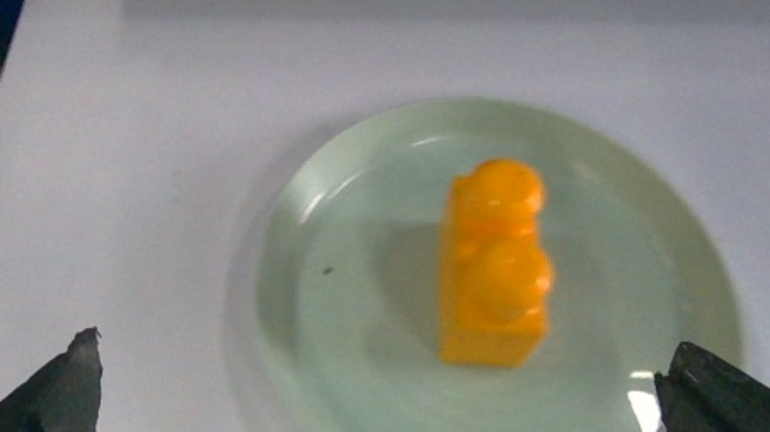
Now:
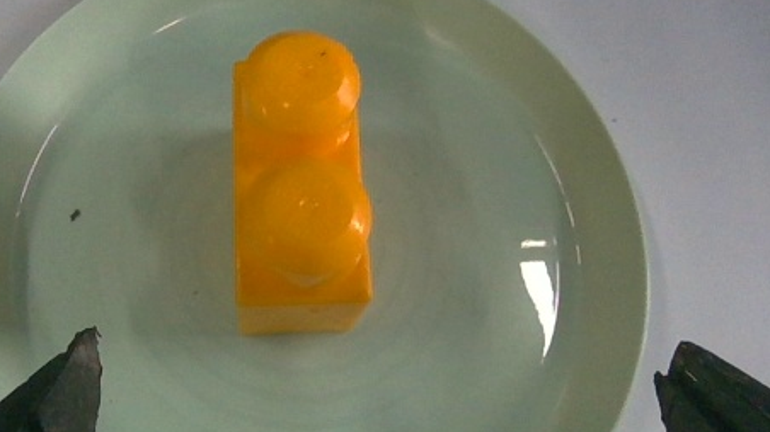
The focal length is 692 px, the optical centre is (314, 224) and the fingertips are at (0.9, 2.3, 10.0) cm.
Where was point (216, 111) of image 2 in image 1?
[424, 210]
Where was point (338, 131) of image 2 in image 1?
[525, 225]
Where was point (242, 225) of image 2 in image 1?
[463, 276]
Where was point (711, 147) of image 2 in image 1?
out of view
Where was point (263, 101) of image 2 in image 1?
[482, 199]
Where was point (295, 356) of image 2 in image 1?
[477, 381]
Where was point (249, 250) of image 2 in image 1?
[470, 291]
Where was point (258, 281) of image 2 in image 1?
[470, 314]
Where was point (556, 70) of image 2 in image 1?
[675, 200]
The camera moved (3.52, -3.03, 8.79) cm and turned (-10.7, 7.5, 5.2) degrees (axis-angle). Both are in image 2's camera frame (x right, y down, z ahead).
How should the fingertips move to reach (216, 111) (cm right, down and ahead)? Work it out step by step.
Match in image 1: (424, 210)
Lens distortion: small
With the camera's turn undone = (424, 210) rotated by (10.7, -7.5, -5.2) degrees = (326, 74)
Shift in x = 326 − 216 = 110 px
Pixels from centre = 326 − 314 = 12 px
Depth = (focal length × move right − pixels from centre × move ahead) / shift = (692 × 3.52 − 12 × 8.79) / 110 = (2435.84 − 105.48) / 110 = 2330.36 / 110 = 21.2 cm
Right of the camera = (x − centre x) × depth / focal length = (216 − 314) × 21.2 / 692 = -3.0 cm
Down from the camera = (y − centre y) × depth / focal length = (111 − 224) × 21.2 / 692 = -3.5 cm
Offset = (right, down, depth) − fingertips = (-3.0, -3.5, 21.2) − (0.9, 2.3, 10.0) = (-3.9, -5.8, 11.2) cm
Between the fingers? no
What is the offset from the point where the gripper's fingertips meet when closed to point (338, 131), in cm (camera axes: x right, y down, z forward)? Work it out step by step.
Match in image 1: (525, 225)
Lens distortion: small
With the camera's turn undone = (525, 225) rotated by (10.7, -7.5, -5.2) degrees = (426, 81)
Shift in x = 426 − 338 = 88 px
Pixels from centre = 426 − 314 = 112 px
Depth = (focal length × move right − pixels from centre × move ahead) / shift = (692 × 3.52 − 112 × 8.79) / 88 = (2435.84 − 984.48) / 88 = 1451.36 / 88 = 16.5 cm
Right of the camera = (x − centre x) × depth / focal length = (338 − 314) × 16.5 / 692 = 0.6 cm
Down from the camera = (y − centre y) × depth / focal length = (131 − 224) × 16.5 / 692 = -2.2 cm
Offset = (right, down, depth) − fingertips = (0.6, -2.2, 16.5) − (0.9, 2.3, 10.0) = (-0.3, -4.5, 6.5) cm
Between the fingers? no
